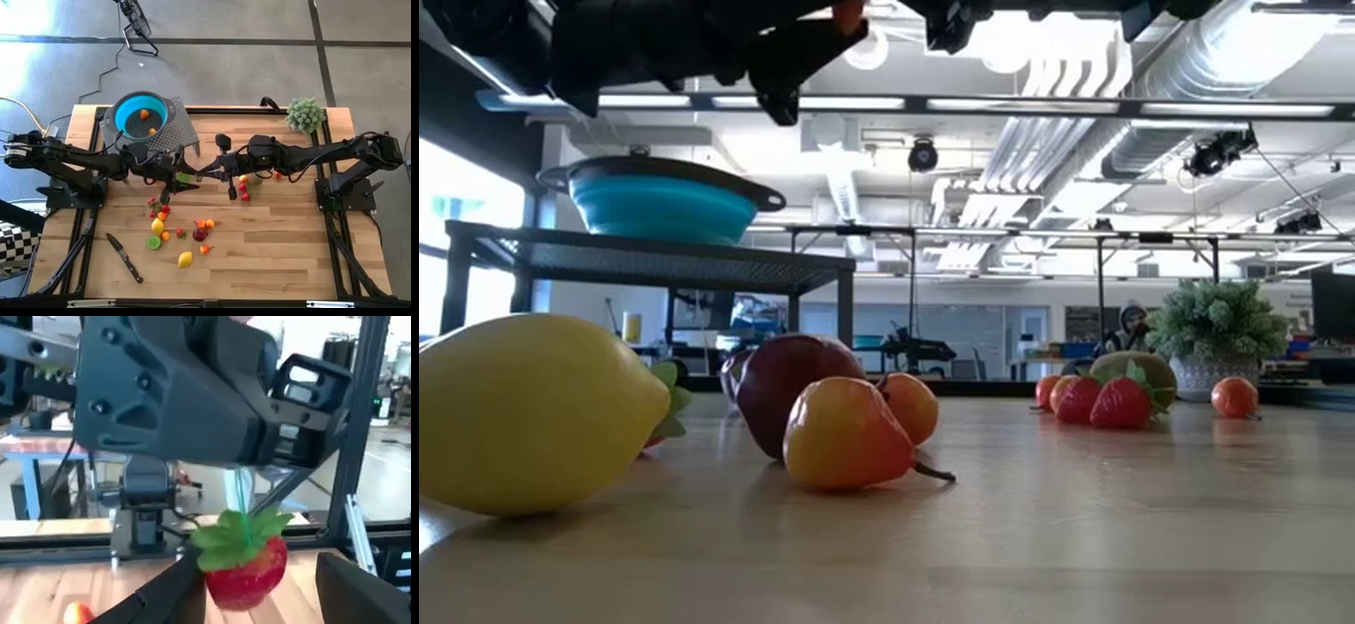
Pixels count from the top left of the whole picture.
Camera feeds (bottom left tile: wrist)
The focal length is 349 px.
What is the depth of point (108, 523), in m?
0.722
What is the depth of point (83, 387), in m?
0.124
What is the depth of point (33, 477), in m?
1.601
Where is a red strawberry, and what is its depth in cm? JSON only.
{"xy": [246, 577], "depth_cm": 9.9}
